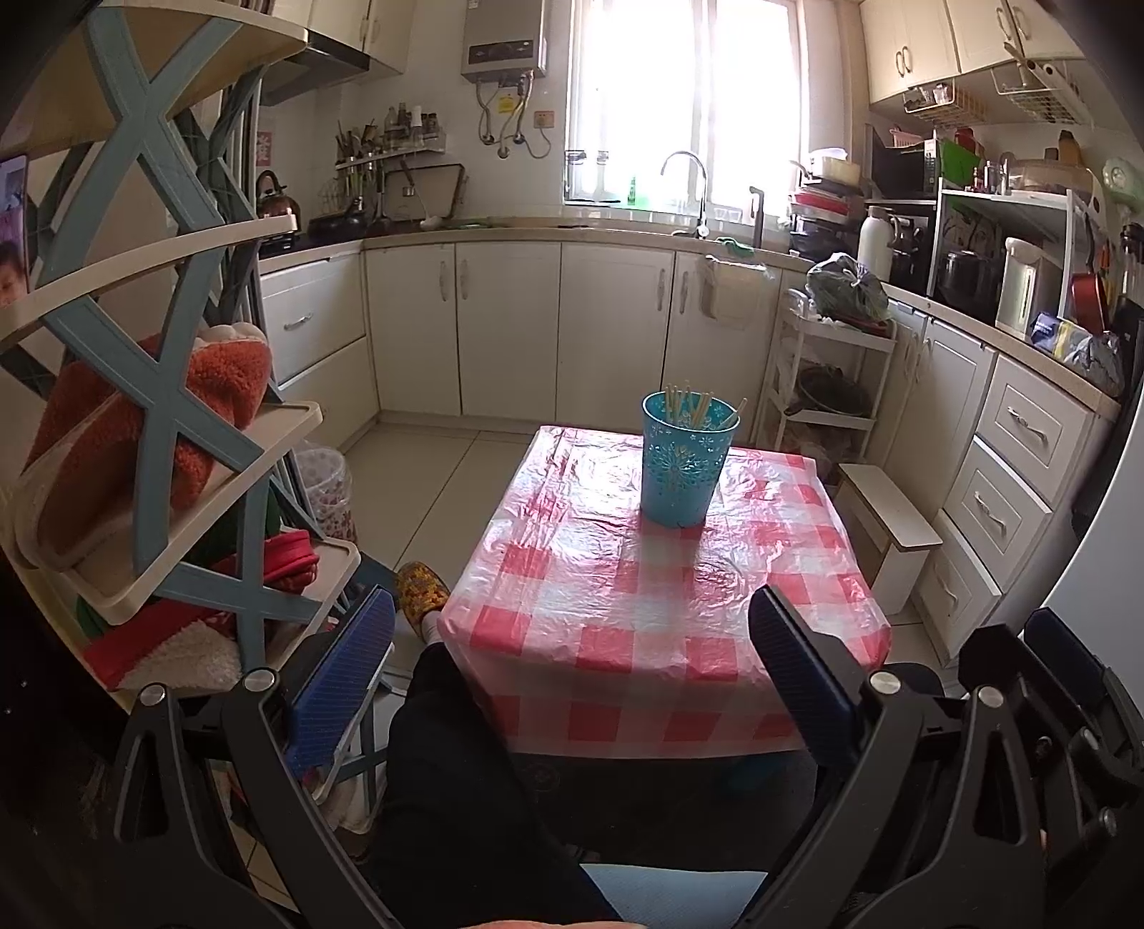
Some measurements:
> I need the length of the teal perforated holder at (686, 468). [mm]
197 millimetres
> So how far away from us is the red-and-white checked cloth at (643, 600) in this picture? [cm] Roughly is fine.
48 centimetres
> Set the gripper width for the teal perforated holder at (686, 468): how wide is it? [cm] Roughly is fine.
11 centimetres
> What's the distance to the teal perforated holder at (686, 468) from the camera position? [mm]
543 millimetres
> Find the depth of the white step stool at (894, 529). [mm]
851 millimetres
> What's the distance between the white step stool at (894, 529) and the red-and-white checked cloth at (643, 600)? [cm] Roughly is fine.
80 centimetres
